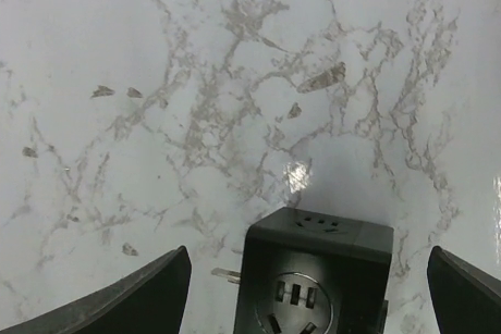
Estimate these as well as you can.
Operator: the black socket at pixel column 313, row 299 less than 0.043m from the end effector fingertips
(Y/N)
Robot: Y
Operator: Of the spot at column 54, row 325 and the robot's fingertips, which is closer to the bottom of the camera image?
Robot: the spot at column 54, row 325
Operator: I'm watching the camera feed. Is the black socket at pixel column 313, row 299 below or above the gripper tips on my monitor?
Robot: below
